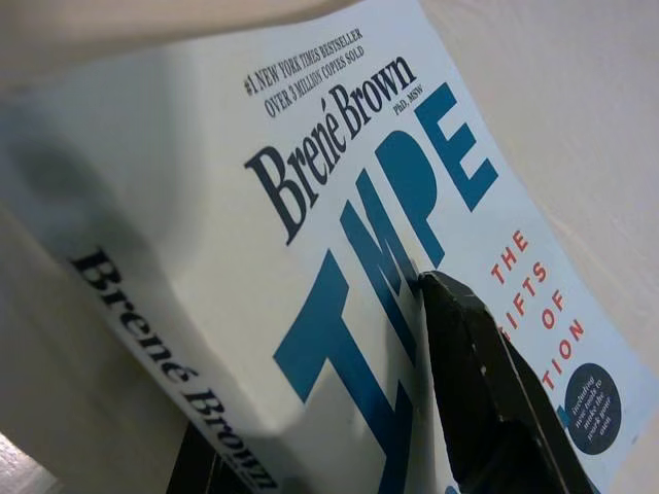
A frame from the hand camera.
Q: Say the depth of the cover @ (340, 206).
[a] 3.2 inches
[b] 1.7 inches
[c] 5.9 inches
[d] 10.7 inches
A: [a]
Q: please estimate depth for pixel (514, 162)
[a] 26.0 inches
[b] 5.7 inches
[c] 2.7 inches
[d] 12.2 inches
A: [b]
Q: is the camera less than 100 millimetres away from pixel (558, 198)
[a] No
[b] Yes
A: [a]
